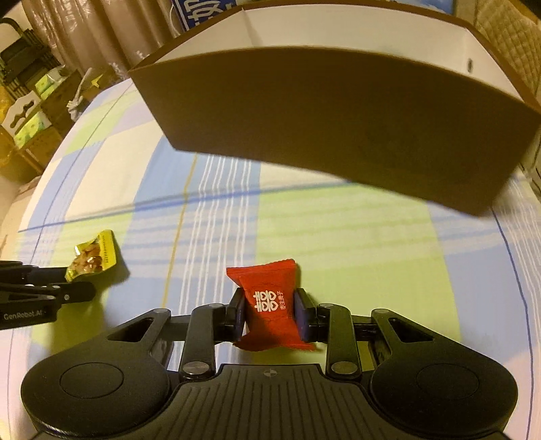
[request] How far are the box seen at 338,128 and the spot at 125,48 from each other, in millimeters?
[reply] About 1731 millimeters apart.
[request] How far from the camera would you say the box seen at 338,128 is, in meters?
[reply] The box seen at 338,128 sits about 0.167 meters away.
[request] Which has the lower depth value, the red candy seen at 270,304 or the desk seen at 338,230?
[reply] The red candy is nearer the lens.
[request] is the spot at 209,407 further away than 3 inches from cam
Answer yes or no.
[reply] no
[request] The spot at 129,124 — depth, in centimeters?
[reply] The depth is 35.8 centimeters.
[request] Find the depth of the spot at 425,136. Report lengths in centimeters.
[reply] Depth: 13.6 centimeters.
